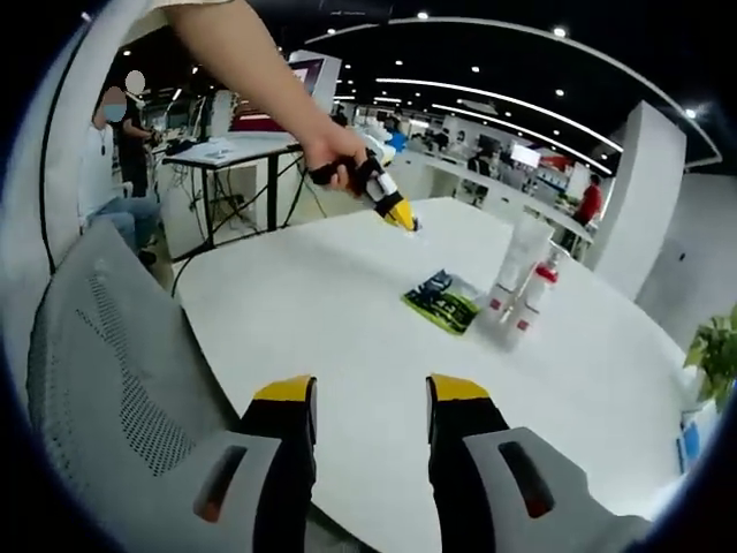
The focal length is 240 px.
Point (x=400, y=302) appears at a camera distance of 0.39 m.
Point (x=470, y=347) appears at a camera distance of 0.33 m.
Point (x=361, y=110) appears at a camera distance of 4.59 m.
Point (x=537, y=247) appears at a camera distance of 0.28 m.
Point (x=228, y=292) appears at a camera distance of 0.32 m.
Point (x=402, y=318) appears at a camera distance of 0.36 m.
